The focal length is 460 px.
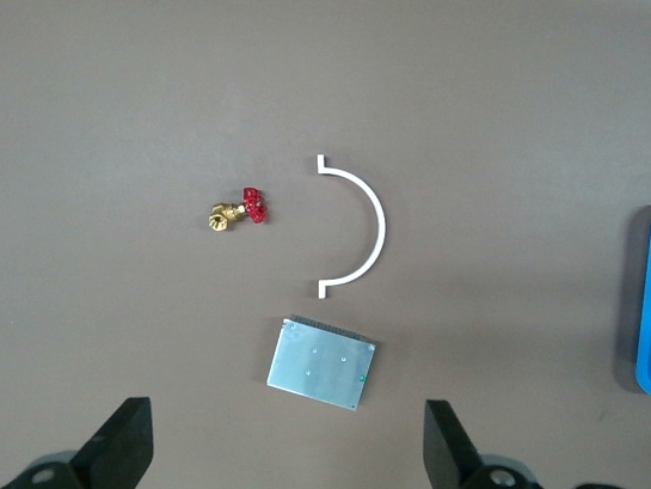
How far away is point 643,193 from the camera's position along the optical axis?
0.64 metres

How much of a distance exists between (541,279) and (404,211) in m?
0.21

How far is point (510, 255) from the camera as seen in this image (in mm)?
651

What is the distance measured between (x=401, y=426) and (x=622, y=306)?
1.161 ft

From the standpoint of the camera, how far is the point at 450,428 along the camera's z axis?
0.13 meters

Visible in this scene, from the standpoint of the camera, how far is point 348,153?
652 millimetres

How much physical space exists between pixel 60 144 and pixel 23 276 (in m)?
0.21

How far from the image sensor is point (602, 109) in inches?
24.90

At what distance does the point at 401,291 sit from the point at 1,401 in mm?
637

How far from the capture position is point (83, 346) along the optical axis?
27.06 inches

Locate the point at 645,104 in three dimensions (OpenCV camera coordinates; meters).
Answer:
(0.431, -0.188, 0.629)

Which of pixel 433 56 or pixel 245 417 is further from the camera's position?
pixel 245 417

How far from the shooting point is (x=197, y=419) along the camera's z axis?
68.8 centimetres

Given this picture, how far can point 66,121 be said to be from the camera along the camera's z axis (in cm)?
66.5

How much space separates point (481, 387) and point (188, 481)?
18.24 inches

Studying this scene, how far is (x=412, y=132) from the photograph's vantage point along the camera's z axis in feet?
2.12

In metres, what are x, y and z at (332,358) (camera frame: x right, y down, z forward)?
(0.010, 0.156, 0.636)

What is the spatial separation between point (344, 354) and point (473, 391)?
200 mm

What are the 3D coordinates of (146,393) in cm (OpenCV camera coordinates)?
(-27.1, 22.6, 68.9)
